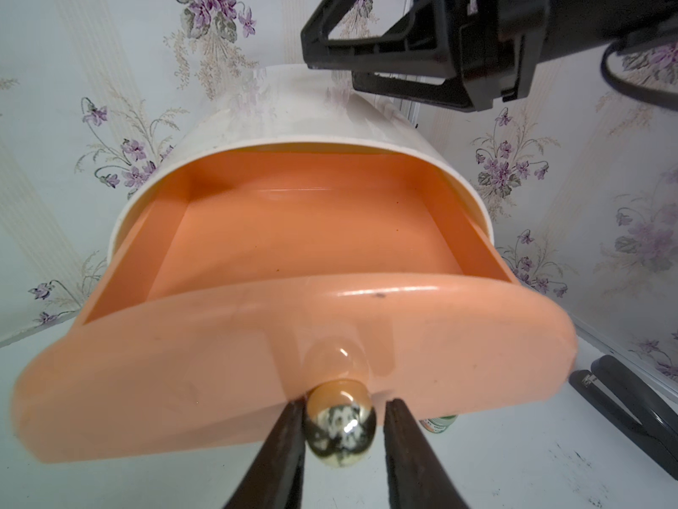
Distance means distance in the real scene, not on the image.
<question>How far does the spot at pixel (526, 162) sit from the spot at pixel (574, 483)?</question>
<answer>38.7 centimetres</answer>
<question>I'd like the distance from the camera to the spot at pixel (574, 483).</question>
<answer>25.7 centimetres</answer>
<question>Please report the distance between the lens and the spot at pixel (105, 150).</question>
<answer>32.1 centimetres</answer>
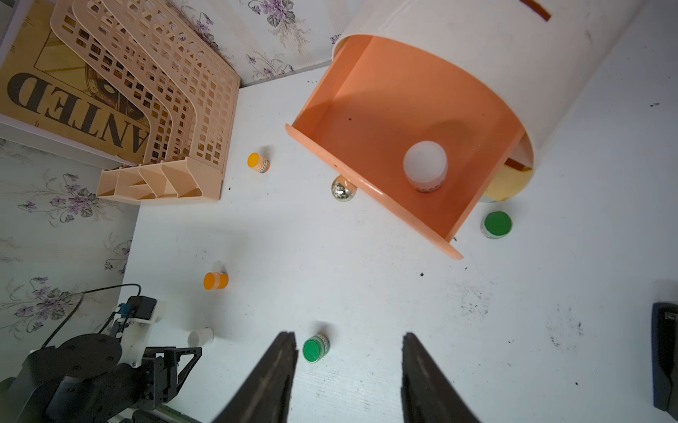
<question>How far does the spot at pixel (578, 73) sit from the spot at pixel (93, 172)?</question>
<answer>94.5 centimetres</answer>
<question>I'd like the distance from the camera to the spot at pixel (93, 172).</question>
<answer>62.7 centimetres</answer>
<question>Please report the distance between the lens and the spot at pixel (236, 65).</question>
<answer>59.3 centimetres</answer>
